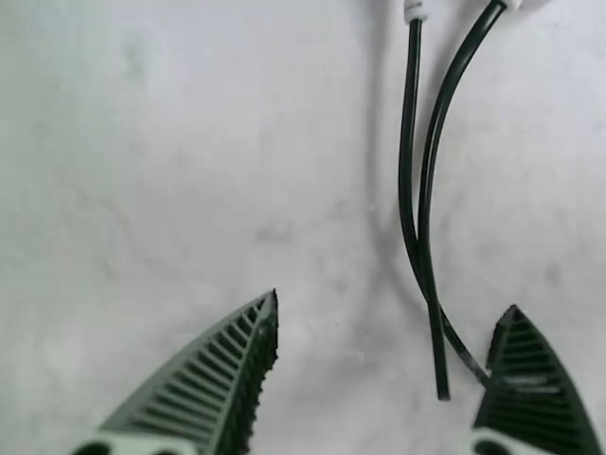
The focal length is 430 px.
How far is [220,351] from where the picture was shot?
3.85 inches

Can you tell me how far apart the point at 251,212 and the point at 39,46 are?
0.094m

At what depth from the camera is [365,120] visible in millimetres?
150

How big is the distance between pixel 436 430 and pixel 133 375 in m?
0.111

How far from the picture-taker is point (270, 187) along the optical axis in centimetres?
15.1

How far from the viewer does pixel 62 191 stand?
0.498 feet

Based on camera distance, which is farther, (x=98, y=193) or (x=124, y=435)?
(x=98, y=193)

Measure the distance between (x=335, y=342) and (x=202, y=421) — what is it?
77mm

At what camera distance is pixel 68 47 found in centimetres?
15.0

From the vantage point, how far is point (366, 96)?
5.88 inches

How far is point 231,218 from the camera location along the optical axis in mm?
152

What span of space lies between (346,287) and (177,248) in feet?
0.202

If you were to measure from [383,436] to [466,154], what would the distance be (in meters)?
0.104

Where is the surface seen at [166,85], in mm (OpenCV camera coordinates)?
(-48, -51, 150)

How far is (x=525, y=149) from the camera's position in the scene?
149 millimetres

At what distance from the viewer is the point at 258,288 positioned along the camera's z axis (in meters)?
0.152

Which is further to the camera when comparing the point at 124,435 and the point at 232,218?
the point at 232,218

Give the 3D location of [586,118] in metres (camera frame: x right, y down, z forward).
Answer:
(0.098, -0.039, 0.149)

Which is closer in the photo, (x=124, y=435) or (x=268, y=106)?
(x=124, y=435)

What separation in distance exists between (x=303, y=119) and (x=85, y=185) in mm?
80

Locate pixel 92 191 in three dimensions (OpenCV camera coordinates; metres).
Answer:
(-0.075, -0.014, 0.152)
